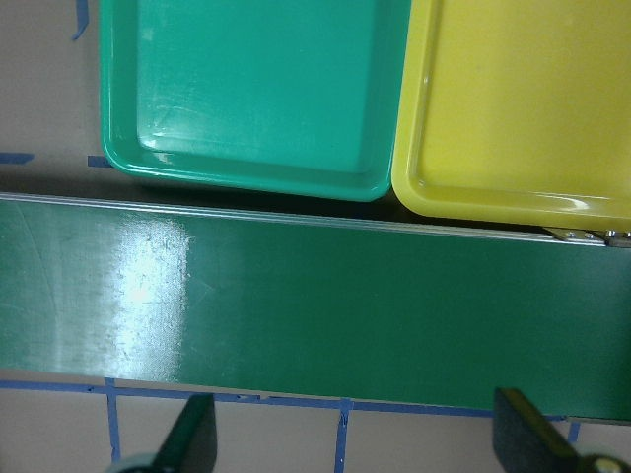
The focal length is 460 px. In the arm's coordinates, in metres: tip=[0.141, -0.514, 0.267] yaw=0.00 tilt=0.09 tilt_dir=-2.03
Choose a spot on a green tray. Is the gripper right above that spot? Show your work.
Green tray: at (248, 94)
Spot straight below the gripper: (343, 260)
Gap right in the image ≈ -0.078 m
Gap up in the image ≈ 0.134 m
Image right, in the arm's axes = (cos(yaw), sin(yaw)) = (cos(0.00), sin(0.00)) = (1.000, 0.000)
Image up, in the arm's axes = (-sin(yaw), cos(yaw)) = (0.000, 1.000)
Move = gap right * image right + gap up * image up = -0.078 * (1.000, 0.000) + 0.134 * (0.000, 1.000) = (-0.078, 0.134) m
Target = tip + move = (0.141, -0.514) + (-0.078, 0.134) = (0.063, -0.380) m
Length of the move = sqrt((-0.078)^2 + 0.134^2) = 0.155 m
Lined up (within 0.02 m)? 0.155 >= 0.02, so no
